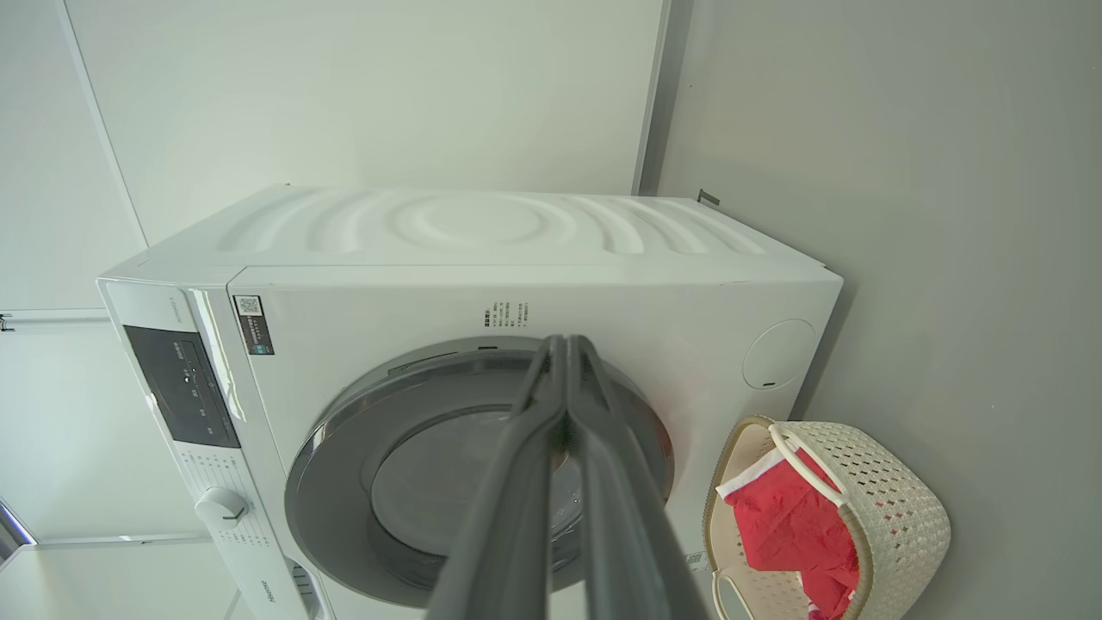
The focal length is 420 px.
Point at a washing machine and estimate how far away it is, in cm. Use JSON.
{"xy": [334, 319], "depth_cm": 40.9}
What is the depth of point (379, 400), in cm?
41.9
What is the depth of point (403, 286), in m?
0.410
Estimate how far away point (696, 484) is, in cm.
59.9
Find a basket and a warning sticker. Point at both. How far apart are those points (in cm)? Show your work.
Basket: at (889, 509), depth ≈ 39.5 cm
Warning sticker: at (250, 311), depth ≈ 39.4 cm
Offset across the image ≈ 63.8 cm
Depth offset = 39.5 - 39.4 = 0.1 cm
Total distance = √(offset across the image² + depth offset²) = √(63.8² + 0.1²) = 63.8 cm
